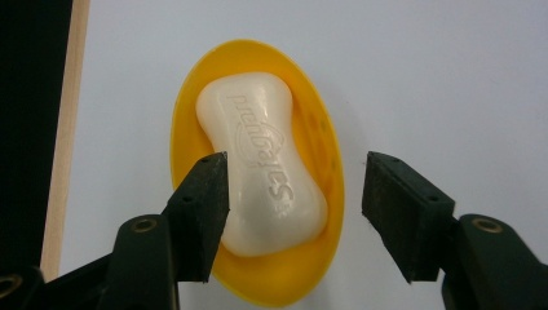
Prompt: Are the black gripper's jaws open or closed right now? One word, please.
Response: Open

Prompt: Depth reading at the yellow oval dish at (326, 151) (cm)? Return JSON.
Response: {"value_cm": 14.2}

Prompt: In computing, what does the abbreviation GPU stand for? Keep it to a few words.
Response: Graphics processing unit

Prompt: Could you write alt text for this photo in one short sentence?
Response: A black robot gripper reaches toward a white bar of soap in a yellow dish on a pale surface.

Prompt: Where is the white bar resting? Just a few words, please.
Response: In the yellow oval dish

